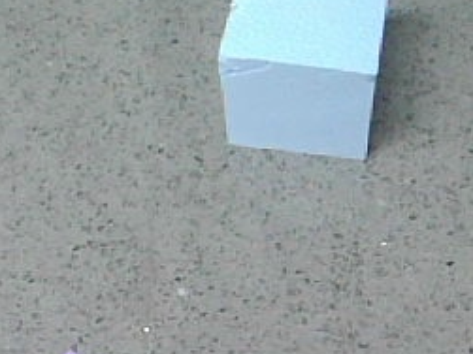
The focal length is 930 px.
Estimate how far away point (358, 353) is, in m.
0.355
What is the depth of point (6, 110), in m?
0.423
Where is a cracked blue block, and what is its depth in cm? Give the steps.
Position in the image: (300, 55)
Edges: (225, 37), (378, 58)
Apparent size = √((378 − 225)² + (58 − 37)²) = 154 px
True size ≈ 5.9 cm
Depth = focal length × true size / apparent size = 930 × 5.9 / 154 = 35.6 cm
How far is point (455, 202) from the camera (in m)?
0.383
